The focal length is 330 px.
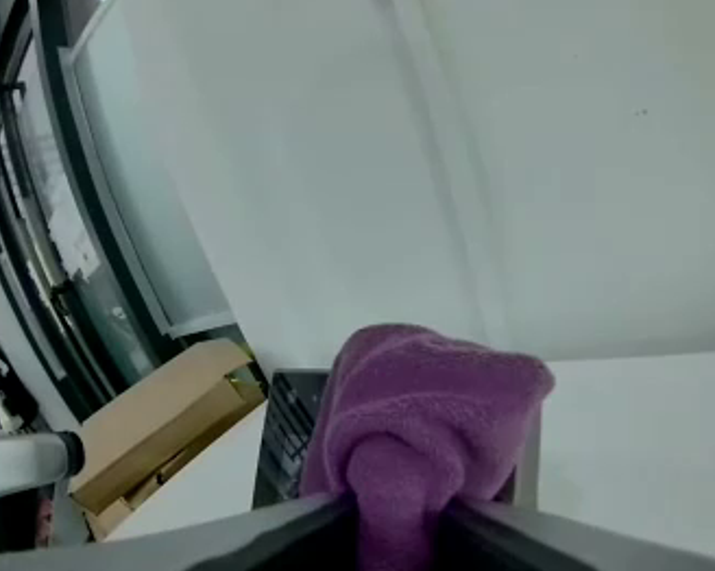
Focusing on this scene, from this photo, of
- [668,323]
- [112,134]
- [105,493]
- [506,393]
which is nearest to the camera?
[506,393]

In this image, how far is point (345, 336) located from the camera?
43.3 cm

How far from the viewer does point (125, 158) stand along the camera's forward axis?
1056 millimetres

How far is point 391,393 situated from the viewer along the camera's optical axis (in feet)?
0.322

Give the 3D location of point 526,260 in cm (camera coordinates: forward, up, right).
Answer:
(30.8, 2.9, 16.8)

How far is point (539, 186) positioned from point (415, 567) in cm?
31.3

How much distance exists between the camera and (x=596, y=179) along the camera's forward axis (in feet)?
0.837

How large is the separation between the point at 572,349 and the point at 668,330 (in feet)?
0.342

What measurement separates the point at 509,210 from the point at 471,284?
87 mm

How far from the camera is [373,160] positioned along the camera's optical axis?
13.65 inches

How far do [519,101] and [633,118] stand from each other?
102 mm

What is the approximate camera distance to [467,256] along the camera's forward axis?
13.19 inches

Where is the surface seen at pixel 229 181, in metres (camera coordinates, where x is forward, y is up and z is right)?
(0.427, 0.139, -0.168)

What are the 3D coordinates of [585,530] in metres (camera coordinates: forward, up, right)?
(0.057, -0.060, 0.057)

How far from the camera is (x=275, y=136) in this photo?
1.260ft

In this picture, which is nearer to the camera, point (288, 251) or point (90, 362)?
point (288, 251)

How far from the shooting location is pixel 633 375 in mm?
210

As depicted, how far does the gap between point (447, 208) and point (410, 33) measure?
177 millimetres

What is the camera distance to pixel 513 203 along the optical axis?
11.75 inches

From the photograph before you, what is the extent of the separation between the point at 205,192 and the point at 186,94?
0.138m

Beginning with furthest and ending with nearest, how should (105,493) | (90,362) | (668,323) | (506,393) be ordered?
(90,362) → (105,493) → (668,323) → (506,393)

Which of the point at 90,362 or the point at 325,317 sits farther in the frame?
the point at 90,362

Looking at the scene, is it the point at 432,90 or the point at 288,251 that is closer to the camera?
the point at 432,90
